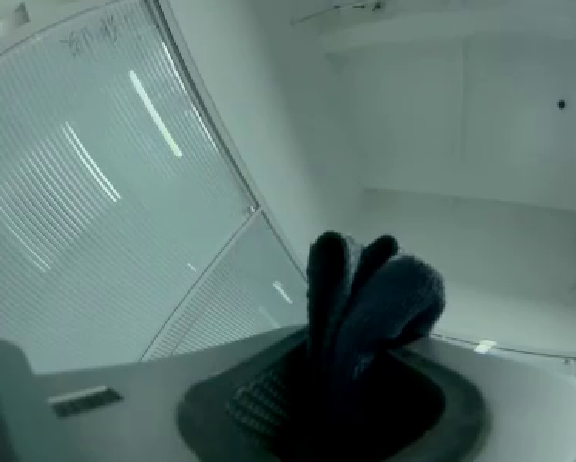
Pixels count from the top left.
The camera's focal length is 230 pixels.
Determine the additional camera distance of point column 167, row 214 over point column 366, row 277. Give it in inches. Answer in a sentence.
Point column 167, row 214 is farther by 37.3 inches.
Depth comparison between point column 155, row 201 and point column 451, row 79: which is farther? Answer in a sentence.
It's point column 451, row 79.
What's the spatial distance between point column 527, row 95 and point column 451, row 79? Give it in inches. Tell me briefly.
Somewhere around 23.3 inches.
